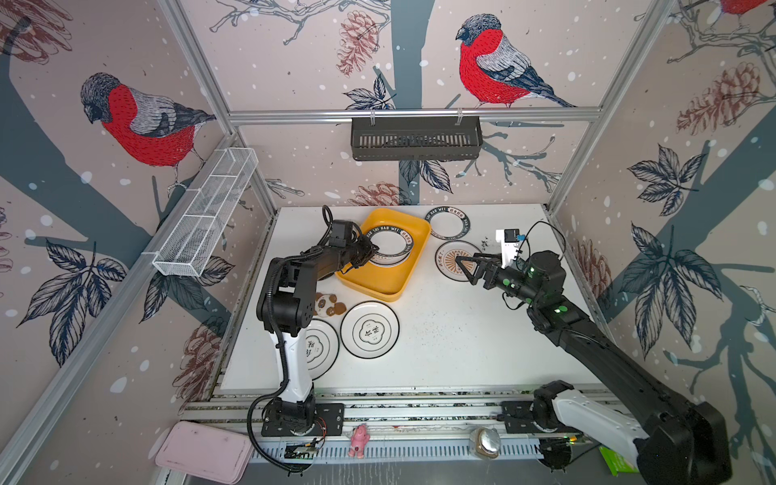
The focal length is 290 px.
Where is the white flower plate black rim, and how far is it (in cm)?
(370, 329), 89.3 cm
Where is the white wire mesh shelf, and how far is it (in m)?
(237, 164), 0.939 m
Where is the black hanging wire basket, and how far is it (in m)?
(458, 137), 0.954 m
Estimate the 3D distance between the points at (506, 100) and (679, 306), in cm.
72.0
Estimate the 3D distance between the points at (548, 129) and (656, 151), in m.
0.333
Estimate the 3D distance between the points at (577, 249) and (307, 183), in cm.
107.2
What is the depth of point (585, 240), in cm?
104.8
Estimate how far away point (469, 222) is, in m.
1.163
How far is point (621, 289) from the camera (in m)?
0.879
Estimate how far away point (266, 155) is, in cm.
107.3
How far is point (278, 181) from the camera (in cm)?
116.8
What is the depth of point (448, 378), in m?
0.806
